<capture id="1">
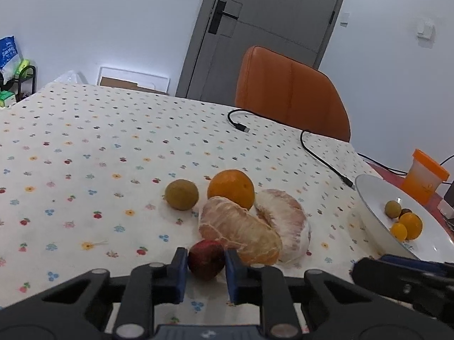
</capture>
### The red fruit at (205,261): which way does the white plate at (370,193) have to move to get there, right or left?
Left.

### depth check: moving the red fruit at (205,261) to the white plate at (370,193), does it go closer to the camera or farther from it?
Farther.

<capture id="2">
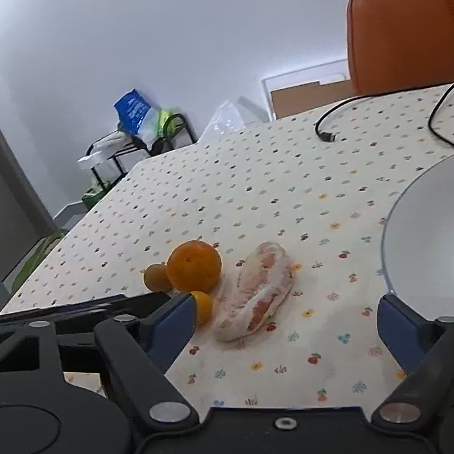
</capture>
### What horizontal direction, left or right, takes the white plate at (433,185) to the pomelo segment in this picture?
Left.

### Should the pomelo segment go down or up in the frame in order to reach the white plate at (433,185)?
Up.

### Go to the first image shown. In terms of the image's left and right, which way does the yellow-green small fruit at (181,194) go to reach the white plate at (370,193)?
Right.

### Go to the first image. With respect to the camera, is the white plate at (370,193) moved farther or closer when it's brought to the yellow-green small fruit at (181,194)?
Closer.

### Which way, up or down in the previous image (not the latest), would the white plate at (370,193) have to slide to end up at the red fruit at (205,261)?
Down.

